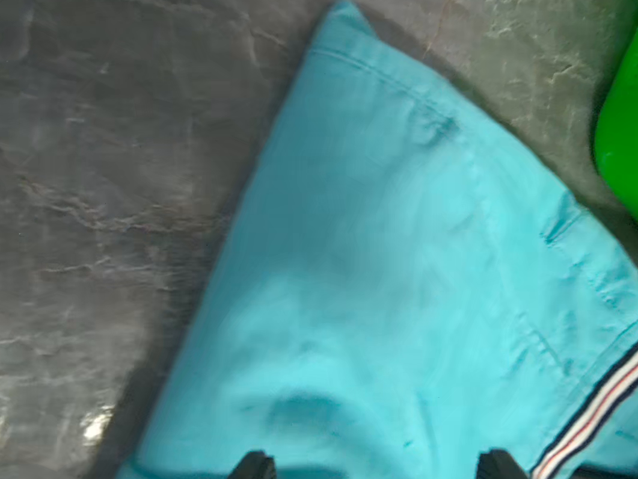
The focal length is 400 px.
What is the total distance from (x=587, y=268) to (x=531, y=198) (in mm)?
41

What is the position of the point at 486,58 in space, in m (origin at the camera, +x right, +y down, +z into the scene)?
(0.079, -0.079, 0.181)

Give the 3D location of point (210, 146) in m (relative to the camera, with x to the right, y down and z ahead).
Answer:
(-0.035, -0.029, 0.140)

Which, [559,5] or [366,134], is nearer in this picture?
[366,134]

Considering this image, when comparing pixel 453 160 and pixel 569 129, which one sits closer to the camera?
pixel 453 160

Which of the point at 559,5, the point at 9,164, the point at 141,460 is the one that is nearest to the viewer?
the point at 9,164

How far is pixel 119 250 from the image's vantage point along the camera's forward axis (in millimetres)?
135

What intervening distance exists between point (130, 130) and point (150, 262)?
0.128 feet

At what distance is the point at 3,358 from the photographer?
0.421 feet

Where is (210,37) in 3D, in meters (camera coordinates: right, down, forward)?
(-0.034, -0.060, 0.135)

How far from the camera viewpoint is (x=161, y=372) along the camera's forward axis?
147 millimetres

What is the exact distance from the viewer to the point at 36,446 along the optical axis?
5.33 inches

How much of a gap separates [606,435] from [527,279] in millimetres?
83

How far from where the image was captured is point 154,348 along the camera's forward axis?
144 mm

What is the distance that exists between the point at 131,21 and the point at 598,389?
23.3cm

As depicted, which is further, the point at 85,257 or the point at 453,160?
the point at 453,160

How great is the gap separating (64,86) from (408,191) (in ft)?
0.371

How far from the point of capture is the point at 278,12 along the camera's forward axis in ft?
0.463

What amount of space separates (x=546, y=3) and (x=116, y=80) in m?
0.197

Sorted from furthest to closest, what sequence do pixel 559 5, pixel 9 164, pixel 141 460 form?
pixel 559 5
pixel 141 460
pixel 9 164

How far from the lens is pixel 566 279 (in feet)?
0.580

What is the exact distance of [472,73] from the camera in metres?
0.179

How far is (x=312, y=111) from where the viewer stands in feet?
0.484
